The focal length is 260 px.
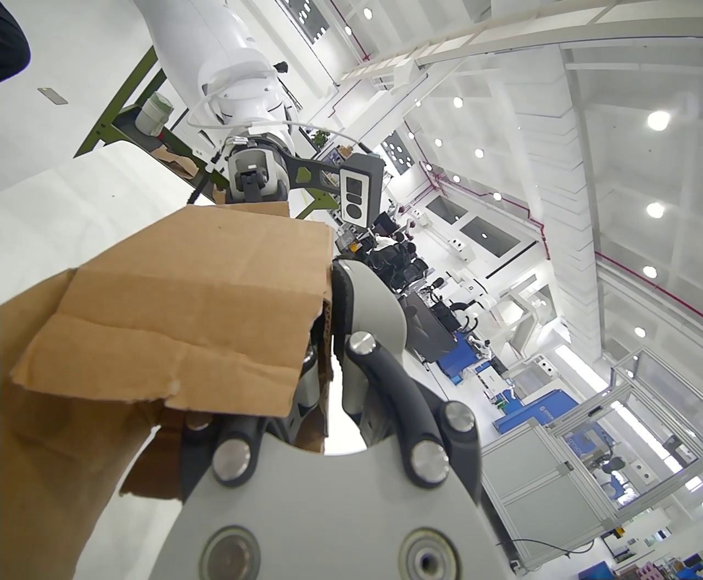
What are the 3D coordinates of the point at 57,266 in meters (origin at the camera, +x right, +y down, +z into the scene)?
(-0.272, -0.015, 0.245)

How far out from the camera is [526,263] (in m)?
6.14

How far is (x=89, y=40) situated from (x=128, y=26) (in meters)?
1.36

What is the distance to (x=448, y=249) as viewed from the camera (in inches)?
256.34

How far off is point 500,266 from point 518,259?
1.463ft

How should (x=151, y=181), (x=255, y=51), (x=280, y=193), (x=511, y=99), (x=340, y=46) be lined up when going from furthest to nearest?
(x=340, y=46)
(x=511, y=99)
(x=151, y=181)
(x=255, y=51)
(x=280, y=193)

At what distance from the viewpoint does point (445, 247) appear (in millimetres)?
6553

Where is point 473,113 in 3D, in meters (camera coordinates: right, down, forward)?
(2.617, -3.272, 4.968)

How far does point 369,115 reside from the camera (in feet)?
15.07

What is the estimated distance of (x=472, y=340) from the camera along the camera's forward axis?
5225 millimetres

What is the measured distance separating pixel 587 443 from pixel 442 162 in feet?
21.39

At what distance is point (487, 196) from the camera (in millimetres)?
6511

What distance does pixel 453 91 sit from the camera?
16.231 feet

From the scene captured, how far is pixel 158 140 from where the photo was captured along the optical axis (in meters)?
1.01

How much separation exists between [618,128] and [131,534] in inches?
191.28

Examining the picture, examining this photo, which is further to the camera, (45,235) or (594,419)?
(594,419)

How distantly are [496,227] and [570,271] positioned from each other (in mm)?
1908

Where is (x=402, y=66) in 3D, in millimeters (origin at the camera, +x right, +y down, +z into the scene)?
(1069, -3636, 4322)

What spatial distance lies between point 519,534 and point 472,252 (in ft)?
17.87

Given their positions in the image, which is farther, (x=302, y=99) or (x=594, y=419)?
(x=302, y=99)

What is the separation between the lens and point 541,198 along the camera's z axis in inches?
183.62

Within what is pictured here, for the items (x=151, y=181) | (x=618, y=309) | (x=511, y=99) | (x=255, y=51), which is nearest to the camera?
(x=255, y=51)
